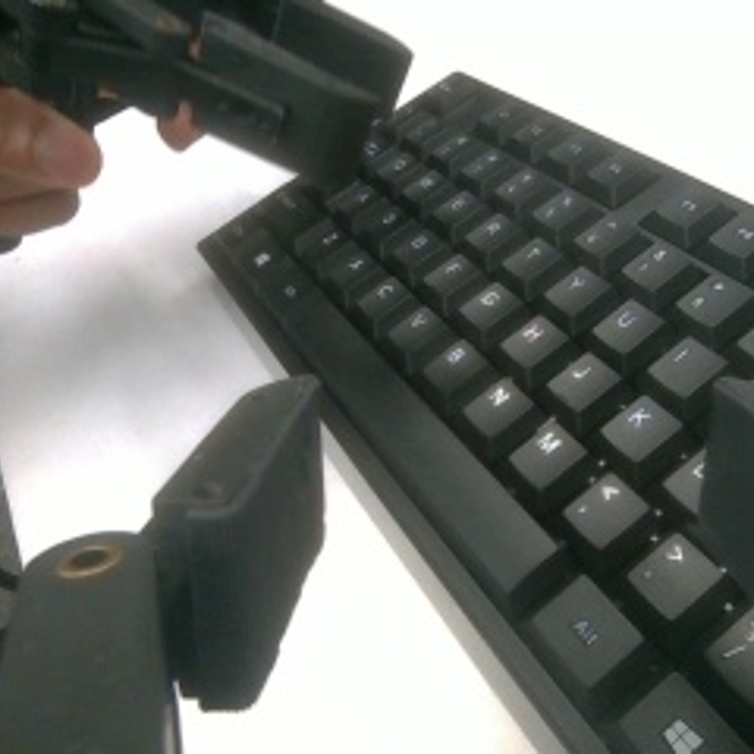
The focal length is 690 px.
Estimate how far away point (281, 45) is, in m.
0.20
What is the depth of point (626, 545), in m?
0.14
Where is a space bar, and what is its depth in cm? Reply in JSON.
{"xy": [494, 538], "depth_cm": 14.7}
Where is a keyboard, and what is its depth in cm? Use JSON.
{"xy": [519, 290], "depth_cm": 19.2}
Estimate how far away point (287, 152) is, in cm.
16.3
